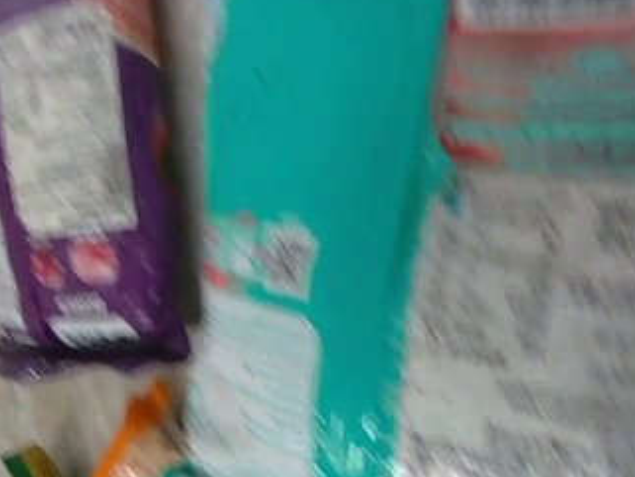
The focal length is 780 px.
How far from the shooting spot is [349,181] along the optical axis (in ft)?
0.465

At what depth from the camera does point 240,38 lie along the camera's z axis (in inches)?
6.44

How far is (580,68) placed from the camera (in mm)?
122

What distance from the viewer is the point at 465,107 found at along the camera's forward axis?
0.130m

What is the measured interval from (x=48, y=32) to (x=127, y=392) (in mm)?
115

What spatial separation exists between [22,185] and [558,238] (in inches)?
6.47

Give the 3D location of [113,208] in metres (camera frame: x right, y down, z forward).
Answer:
(-0.055, -0.008, 0.206)

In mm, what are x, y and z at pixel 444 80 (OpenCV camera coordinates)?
(21, -26, 133)

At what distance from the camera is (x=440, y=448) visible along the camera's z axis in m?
0.130

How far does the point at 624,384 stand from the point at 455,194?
3.9 cm

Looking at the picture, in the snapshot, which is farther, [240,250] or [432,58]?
[240,250]

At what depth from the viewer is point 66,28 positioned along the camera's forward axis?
0.207 metres

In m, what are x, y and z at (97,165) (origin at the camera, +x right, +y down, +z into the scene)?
(-0.059, -0.020, 0.207)

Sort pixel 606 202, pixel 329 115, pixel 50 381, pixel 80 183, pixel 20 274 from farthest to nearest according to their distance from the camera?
pixel 50 381, pixel 20 274, pixel 80 183, pixel 329 115, pixel 606 202

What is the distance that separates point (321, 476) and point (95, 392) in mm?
141

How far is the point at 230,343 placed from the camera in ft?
0.539

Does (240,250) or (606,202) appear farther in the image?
(240,250)

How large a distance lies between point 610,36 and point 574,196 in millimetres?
25

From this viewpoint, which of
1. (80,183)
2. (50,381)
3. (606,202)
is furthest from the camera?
(50,381)

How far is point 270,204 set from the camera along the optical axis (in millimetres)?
154

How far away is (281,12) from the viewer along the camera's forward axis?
156 mm

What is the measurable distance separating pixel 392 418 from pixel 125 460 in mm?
112

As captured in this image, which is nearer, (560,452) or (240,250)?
(560,452)
